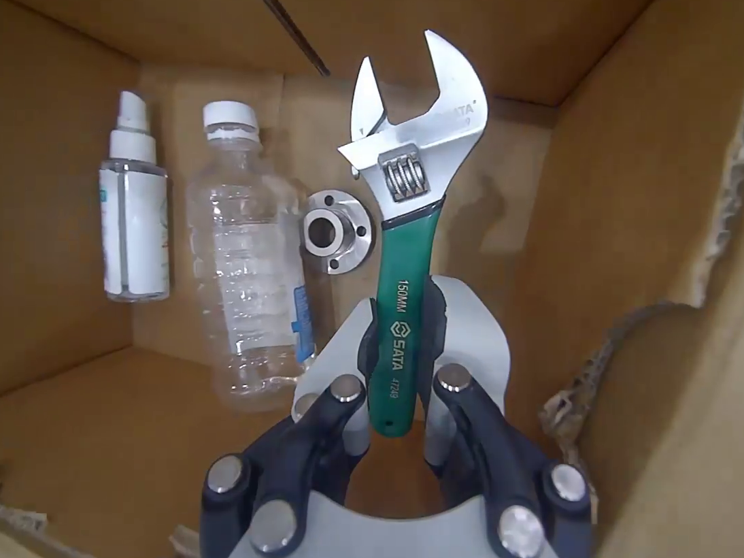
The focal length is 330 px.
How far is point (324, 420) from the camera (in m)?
0.08
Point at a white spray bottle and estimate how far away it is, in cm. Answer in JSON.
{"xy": [134, 229], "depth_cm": 21.5}
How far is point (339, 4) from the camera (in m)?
0.13
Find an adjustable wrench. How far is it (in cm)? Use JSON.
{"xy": [417, 160], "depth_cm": 9.6}
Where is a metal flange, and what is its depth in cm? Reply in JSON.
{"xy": [339, 229], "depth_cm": 20.3}
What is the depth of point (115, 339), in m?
0.25
